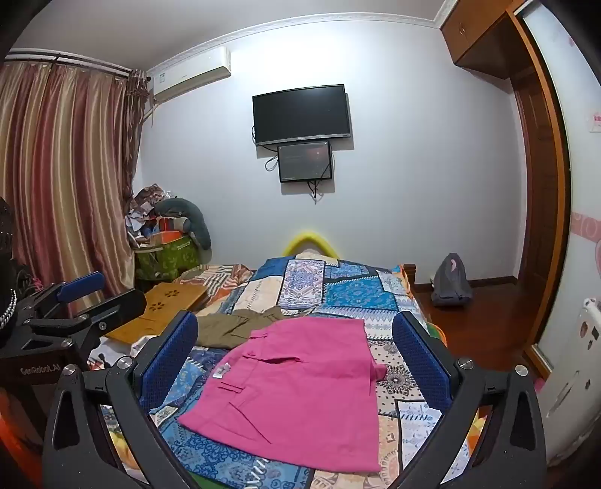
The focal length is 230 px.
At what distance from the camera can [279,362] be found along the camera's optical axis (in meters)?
0.460

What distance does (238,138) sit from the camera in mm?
1736

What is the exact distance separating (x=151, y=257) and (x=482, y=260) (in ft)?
9.422

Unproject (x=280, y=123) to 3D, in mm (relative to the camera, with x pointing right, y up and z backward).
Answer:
(-100, 946, -1576)

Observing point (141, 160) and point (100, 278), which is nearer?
point (100, 278)

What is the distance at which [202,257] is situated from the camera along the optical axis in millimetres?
2086

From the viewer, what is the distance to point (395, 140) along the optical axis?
4.941 ft

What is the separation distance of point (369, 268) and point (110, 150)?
2278 millimetres

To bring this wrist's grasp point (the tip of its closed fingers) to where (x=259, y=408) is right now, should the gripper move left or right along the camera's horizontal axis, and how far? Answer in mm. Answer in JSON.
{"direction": "left", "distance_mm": 56}

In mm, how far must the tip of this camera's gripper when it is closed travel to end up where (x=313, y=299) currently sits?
735

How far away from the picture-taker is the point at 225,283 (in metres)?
1.258

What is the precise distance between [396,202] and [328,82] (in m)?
1.088

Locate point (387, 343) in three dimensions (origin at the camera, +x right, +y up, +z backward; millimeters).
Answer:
(245, -246, -538)

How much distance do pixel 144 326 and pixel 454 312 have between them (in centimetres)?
192.1

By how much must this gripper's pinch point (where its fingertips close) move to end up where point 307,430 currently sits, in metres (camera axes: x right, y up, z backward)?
(0.019, -0.228, -0.135)

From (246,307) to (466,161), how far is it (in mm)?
1929

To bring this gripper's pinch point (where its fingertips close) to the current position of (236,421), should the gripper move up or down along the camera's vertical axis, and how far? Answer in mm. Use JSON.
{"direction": "down", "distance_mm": 224}

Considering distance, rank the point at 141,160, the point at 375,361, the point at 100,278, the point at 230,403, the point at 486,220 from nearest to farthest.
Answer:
the point at 100,278
the point at 230,403
the point at 375,361
the point at 486,220
the point at 141,160

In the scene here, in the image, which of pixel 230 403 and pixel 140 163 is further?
pixel 140 163

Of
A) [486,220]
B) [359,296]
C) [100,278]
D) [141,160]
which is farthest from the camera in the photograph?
[141,160]

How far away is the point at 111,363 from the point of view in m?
0.612

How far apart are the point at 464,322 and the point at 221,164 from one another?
2.271m

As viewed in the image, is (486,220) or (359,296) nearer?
(359,296)

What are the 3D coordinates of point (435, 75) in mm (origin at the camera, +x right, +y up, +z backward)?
(1181, 1445, -1245)

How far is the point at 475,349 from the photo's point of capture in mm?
997

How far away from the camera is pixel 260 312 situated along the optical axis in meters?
0.815

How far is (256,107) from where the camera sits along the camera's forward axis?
5.148 ft
